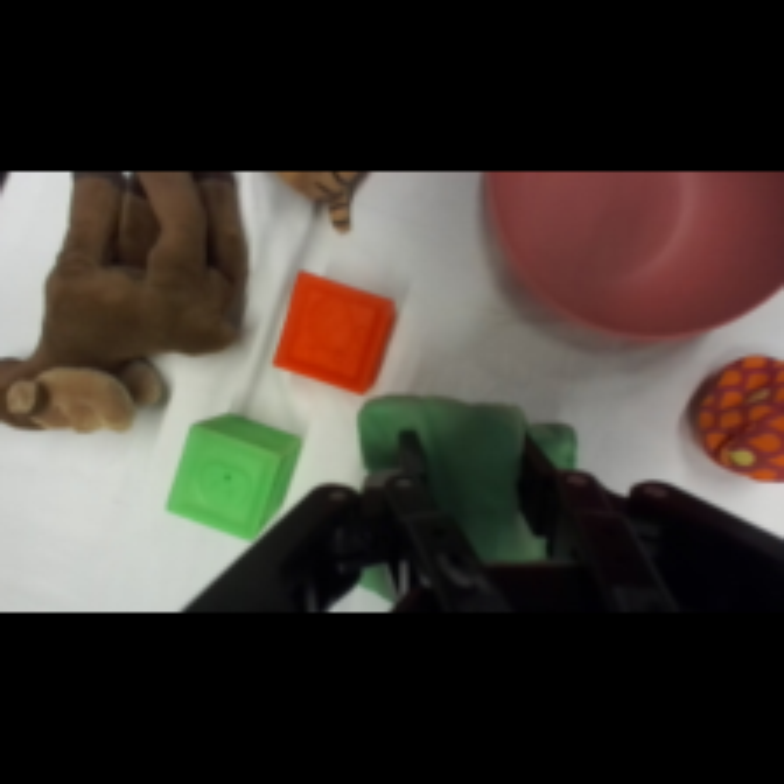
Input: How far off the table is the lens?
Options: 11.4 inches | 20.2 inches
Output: 11.4 inches
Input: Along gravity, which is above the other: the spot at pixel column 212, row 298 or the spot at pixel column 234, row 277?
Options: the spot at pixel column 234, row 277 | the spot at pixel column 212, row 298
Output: the spot at pixel column 212, row 298
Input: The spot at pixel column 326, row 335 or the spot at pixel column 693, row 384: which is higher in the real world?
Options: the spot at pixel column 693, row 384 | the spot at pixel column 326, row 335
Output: the spot at pixel column 326, row 335
